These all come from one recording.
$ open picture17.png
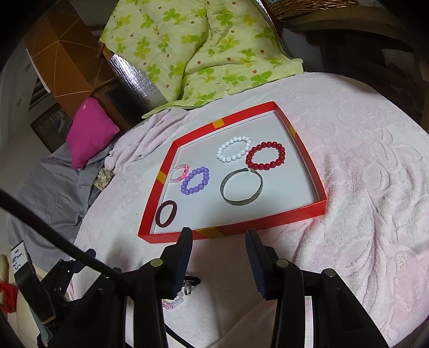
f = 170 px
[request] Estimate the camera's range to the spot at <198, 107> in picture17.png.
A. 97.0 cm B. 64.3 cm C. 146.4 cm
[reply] B
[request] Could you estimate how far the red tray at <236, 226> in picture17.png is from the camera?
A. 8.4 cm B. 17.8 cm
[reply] B
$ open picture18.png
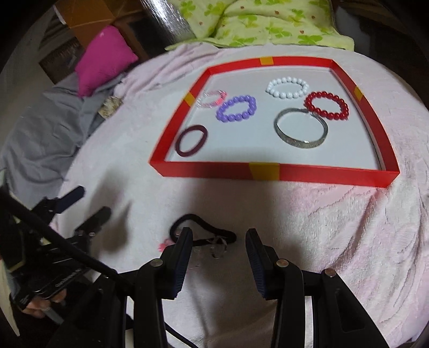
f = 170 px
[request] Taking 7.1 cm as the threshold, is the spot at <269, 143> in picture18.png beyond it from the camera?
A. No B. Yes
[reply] B
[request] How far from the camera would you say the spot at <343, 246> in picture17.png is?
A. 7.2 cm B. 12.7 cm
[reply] B
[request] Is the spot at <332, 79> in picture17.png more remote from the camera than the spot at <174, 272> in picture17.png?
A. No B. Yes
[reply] B
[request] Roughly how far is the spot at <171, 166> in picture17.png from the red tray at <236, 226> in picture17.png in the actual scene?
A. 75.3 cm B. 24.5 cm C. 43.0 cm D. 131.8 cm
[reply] B
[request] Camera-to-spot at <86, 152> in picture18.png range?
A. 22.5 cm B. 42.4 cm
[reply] B
